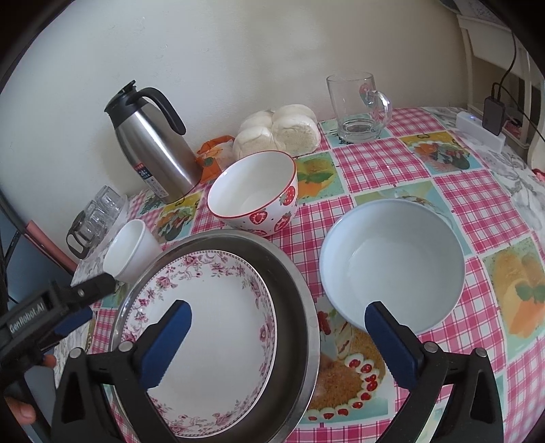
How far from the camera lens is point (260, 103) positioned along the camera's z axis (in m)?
0.410

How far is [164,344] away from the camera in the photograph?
7.4cm

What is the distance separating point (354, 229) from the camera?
16.9 centimetres

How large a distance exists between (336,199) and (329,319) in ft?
0.484

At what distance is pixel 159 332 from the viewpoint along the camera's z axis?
0.074 meters

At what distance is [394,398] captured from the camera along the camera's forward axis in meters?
0.111

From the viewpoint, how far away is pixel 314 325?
0.124m

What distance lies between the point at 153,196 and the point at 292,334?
52.7 cm

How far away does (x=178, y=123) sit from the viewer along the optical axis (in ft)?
0.999

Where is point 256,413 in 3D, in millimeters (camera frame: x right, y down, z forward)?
(-12, 110, 100)

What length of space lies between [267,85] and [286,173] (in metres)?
0.295

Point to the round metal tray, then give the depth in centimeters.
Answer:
(296, 300), 14.2 centimeters

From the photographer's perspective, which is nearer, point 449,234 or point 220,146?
point 449,234

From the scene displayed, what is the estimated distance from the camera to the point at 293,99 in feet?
1.318

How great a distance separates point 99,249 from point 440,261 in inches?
28.79

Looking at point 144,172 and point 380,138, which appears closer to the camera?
point 380,138

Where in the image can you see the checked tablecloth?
(477,204)

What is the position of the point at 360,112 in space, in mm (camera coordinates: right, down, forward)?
(136, -205, 271)

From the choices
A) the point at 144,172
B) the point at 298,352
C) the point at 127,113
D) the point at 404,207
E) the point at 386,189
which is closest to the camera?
the point at 298,352
